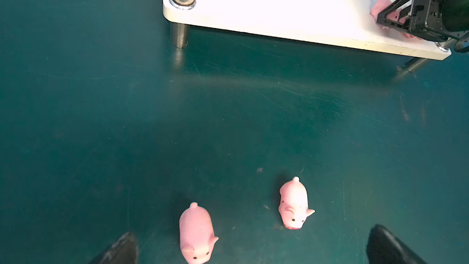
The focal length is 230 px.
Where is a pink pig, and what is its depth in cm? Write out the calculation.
Pixel: (197, 231)
Edge pixels: (180, 239), (212, 227)
Size in the image = √((212 − 180)² + (239 − 227)²) = 34 px
Physical size ≈ 2.9 cm
Distance from the camera = focal length × physical size / size in the image = 230 × 2.9 / 34 = 19.6 cm
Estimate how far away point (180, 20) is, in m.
0.257
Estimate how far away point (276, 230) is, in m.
0.252
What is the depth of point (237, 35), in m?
0.349
